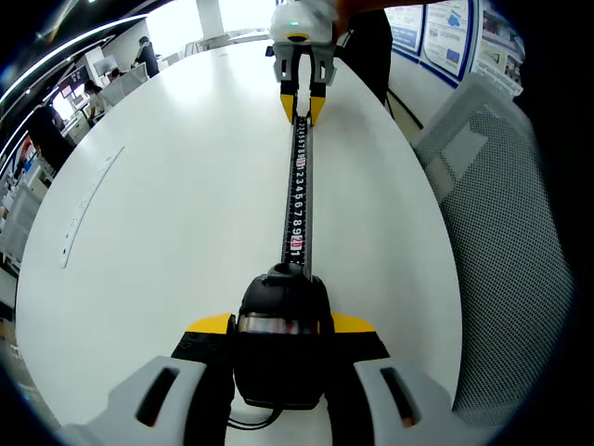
(1) What's the camera depth reading for the point at (x=257, y=186)?
Solution: 21.1 cm
(2) From this vantage point, how far off is the point at (x=181, y=295)?
Solution: 15.4 cm
(3) Tell me if the point at (x=138, y=232) is beyond 30 cm from the camera.
Solution: no
(4) Range to the point at (x=340, y=94)?
Solution: 34.2 cm
